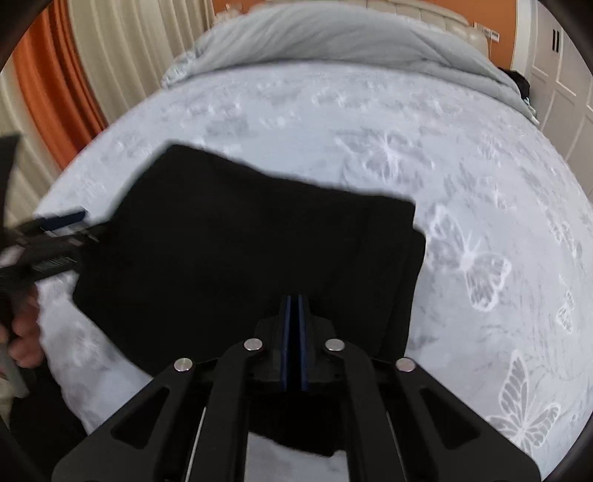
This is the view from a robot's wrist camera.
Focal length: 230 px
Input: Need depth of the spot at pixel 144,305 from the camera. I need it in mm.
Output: About 142 mm.
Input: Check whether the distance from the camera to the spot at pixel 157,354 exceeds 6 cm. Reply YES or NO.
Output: YES.
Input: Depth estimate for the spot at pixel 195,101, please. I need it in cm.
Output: About 49.7 cm.
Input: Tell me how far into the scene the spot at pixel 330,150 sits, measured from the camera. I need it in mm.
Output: About 283 mm.
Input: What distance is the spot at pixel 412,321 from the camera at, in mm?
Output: About 152 mm.
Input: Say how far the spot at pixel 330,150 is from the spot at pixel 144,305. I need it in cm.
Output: About 27.4 cm.
